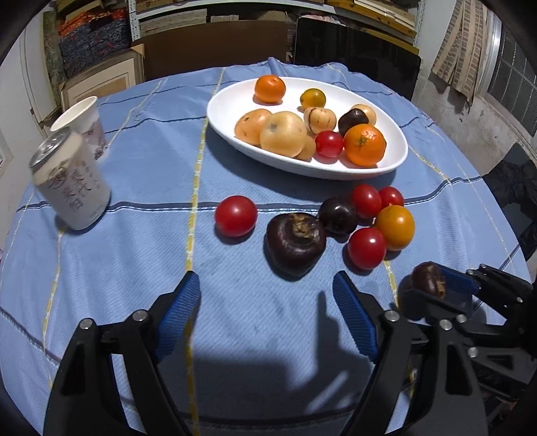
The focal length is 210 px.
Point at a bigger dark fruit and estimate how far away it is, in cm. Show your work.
Position in the image: (295, 243)
Endpoints: (264, 244), (325, 247)
Span in pixels = sqrt((325 - 264)^2 + (247 - 244)^2) = 61 px
Real span: about 4.1 cm
Distance from the camera = focal length * real span / span in pixels = 210 * 4.1 / 61 = 14.1 cm
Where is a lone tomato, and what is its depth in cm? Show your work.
Position in the image: (236, 216)
Endpoints: (229, 238), (241, 195)
Span in pixels = sqrt((241 - 229)^2 + (238 - 195)^2) = 45 px
Real span: about 3.1 cm
Distance from the camera = focal length * real span / span in pixels = 210 * 3.1 / 45 = 14.5 cm
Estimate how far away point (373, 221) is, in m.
0.17
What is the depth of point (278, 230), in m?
0.14
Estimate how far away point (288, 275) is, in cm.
14.0
